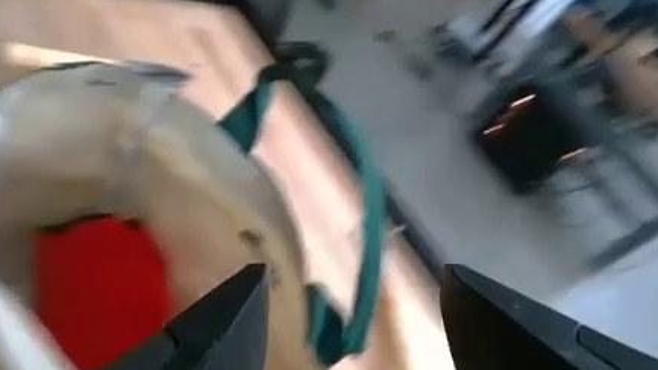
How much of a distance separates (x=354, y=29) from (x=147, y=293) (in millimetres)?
3102

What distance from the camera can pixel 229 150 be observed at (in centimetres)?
22.6

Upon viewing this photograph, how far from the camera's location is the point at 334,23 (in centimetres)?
304.3

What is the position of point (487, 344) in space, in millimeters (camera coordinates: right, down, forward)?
(27, 27, 84)

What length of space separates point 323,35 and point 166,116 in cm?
275.4

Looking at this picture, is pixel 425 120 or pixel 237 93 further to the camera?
pixel 425 120

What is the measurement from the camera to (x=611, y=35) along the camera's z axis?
2730 mm

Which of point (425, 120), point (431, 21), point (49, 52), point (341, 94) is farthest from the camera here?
point (431, 21)

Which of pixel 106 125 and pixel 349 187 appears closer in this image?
pixel 106 125

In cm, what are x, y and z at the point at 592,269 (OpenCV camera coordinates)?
(151.4, 48.7, 283.5)

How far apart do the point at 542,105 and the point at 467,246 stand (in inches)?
36.79

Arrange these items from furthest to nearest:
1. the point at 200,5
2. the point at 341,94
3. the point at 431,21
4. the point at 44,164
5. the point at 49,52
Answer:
the point at 431,21
the point at 341,94
the point at 200,5
the point at 49,52
the point at 44,164

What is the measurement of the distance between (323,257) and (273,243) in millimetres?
214

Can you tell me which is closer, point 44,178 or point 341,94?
point 44,178

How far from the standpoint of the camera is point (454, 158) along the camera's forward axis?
2765 millimetres

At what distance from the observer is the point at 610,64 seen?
270.6cm

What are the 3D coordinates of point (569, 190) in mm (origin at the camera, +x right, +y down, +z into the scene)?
(1426, 33, 2936)

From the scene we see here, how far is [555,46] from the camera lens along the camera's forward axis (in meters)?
2.923

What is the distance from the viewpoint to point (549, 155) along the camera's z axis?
8.637 ft

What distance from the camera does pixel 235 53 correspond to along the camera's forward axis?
1.850 feet

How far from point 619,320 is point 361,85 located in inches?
73.43

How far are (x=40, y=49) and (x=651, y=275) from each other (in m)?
3.692

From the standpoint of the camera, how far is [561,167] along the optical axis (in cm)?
263.1
